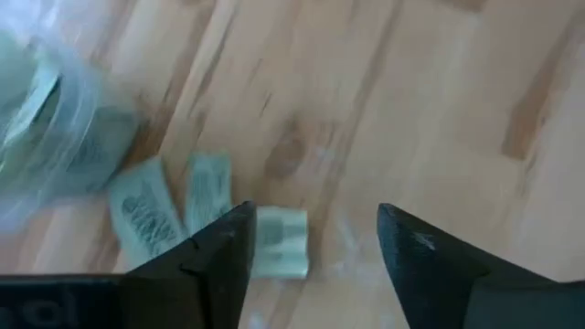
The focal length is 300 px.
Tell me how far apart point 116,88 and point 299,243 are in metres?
0.13

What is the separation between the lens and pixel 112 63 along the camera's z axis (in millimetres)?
168

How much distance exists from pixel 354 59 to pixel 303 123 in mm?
44

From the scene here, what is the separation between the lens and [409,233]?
0.273 ft

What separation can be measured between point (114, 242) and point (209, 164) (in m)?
0.07

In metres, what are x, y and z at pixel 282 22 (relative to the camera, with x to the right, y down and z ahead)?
(-0.007, -0.080, 0.163)

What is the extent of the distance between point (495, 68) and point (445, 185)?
0.219ft

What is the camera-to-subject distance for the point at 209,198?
153 mm

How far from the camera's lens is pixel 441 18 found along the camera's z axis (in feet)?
0.52

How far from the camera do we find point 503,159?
0.15 metres

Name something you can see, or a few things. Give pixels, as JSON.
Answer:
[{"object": "bin", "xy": [46, 119]}]

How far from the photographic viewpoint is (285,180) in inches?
6.15

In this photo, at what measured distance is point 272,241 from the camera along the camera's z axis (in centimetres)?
15.2

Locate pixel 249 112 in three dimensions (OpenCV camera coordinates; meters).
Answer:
(-0.024, -0.029, 0.160)

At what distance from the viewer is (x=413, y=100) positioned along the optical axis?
155mm
